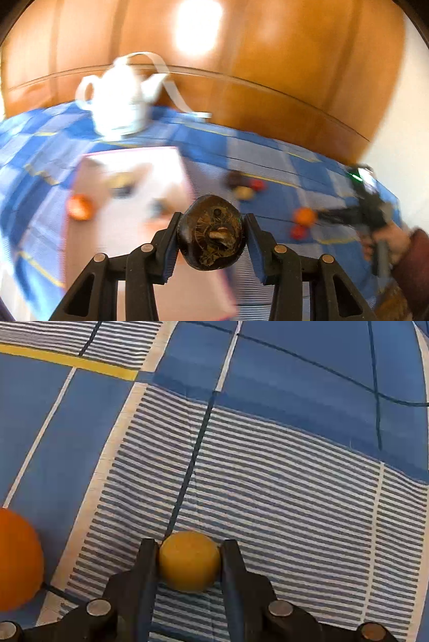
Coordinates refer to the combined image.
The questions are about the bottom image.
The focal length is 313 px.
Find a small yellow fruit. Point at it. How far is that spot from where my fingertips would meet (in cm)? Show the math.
Where the fingertips would meet: at (191, 551), depth: about 12.9 cm
Small yellow fruit: at (190, 560), depth: about 10.7 cm
Forward = object depth - fingertip depth = 10.7 - 12.9 = -2.2 cm
Right of the fingertips: about 0.0 cm
Down from the fingertips: about -0.3 cm
Distance = sqrt(forward^2 + right^2 + down^2) = sqrt((-2.2)^2 + 0.0^2 + (-0.3)^2) = 2.2 cm
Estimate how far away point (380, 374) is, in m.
0.167
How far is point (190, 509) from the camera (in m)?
0.130
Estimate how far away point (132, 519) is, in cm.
12.6
